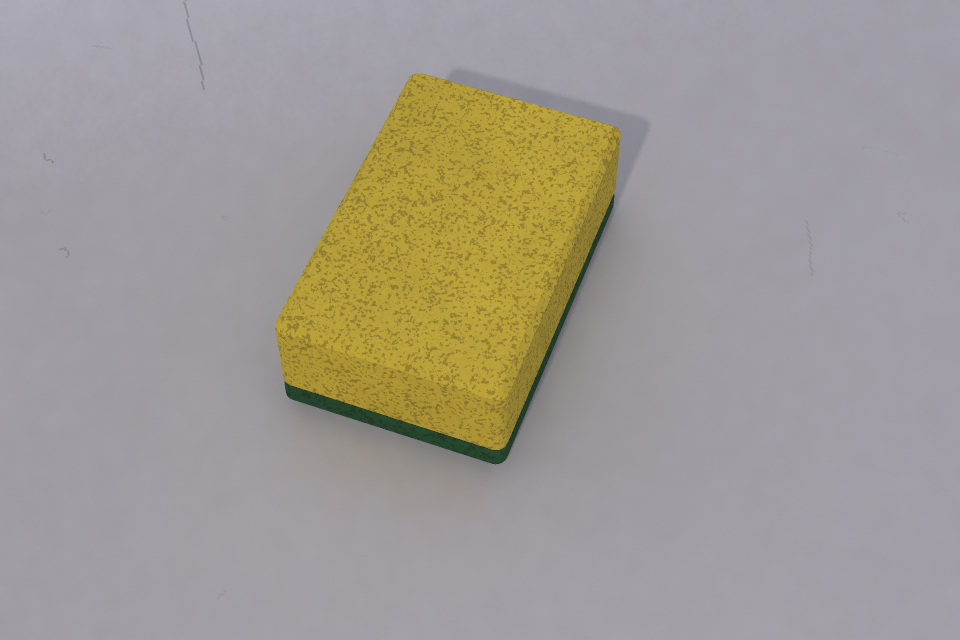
The width across the sponge at pixel (450, 267) works out to 6.8cm.
The actual length of the sponge at pixel (450, 267) is close to 10.0cm.
In camera coordinates, the sponge at pixel (450, 267) has a depth of 43.7cm.
